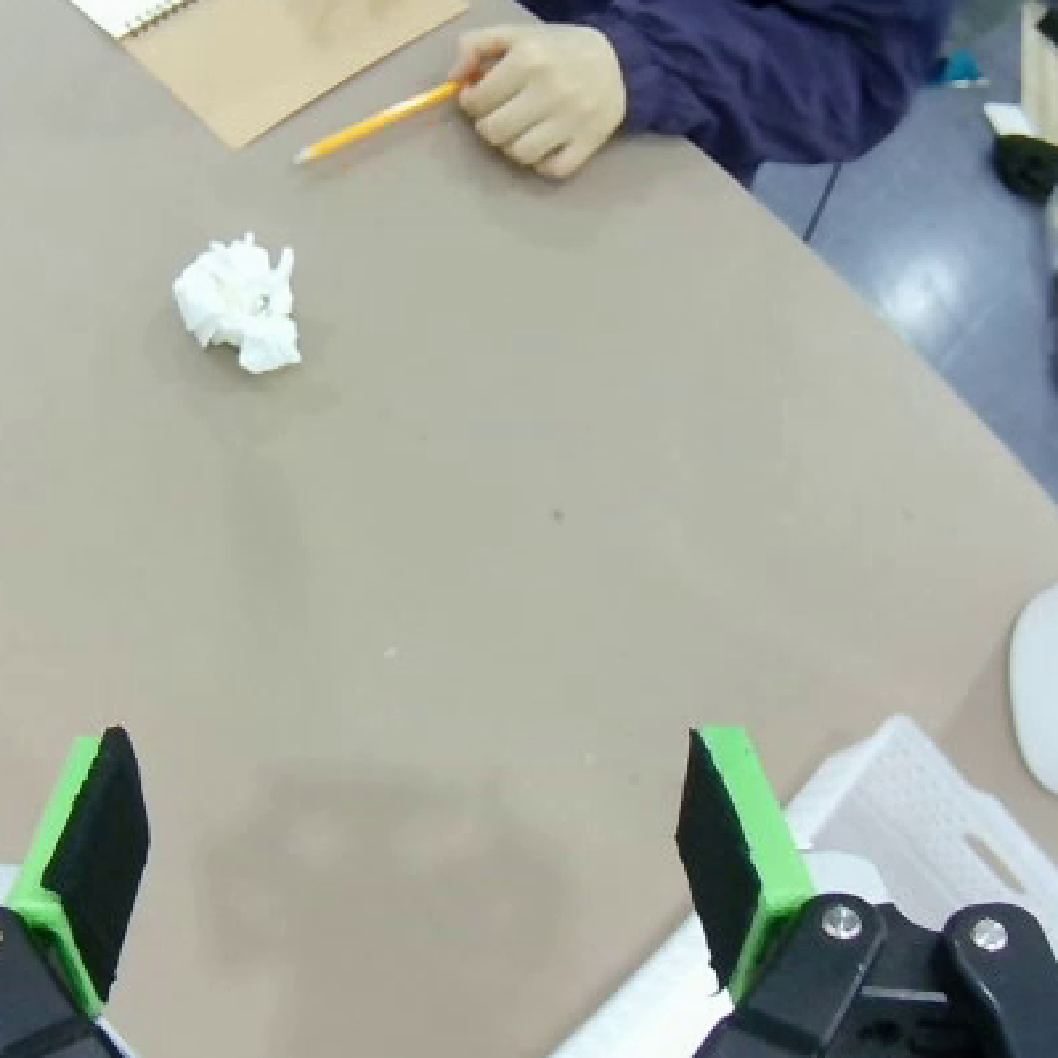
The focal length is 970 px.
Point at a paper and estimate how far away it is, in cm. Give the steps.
Location: (234, 300)
Opposite edges: (179, 307), (293, 301)
Size in the image = sqrt((293 - 179)^2 + (307 - 301)^2) = 114 px
Physical size ≈ 6.3 cm
Distance from the camera = focal length * physical size / size in the image = 970 * 6.3 / 114 = 53.6 cm
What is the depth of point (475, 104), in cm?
54.9
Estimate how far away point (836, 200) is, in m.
1.693
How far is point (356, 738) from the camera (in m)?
0.458
